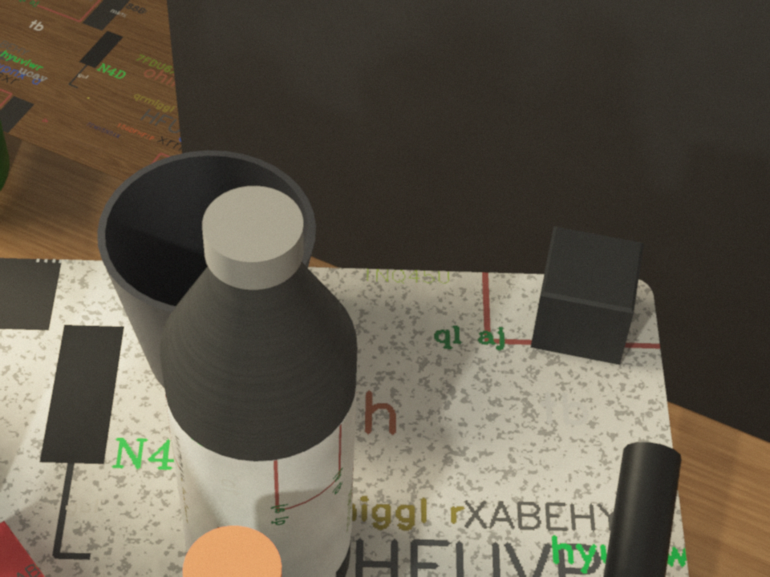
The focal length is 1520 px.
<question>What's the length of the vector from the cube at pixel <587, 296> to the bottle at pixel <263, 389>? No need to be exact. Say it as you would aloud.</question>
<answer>Twenty-one centimetres</answer>
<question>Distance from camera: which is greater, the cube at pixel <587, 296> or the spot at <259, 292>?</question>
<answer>The cube at pixel <587, 296></answer>
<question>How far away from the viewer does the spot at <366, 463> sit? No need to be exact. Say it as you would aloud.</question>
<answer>Sixty-four centimetres</answer>
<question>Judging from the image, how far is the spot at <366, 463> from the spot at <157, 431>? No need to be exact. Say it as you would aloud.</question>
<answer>Nine centimetres</answer>
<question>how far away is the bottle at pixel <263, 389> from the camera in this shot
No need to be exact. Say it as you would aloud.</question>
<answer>Forty-eight centimetres</answer>
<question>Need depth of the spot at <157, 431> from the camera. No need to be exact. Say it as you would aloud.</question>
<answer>Sixty-five centimetres</answer>
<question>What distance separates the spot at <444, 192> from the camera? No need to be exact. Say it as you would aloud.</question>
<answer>One hundred sixteen centimetres</answer>
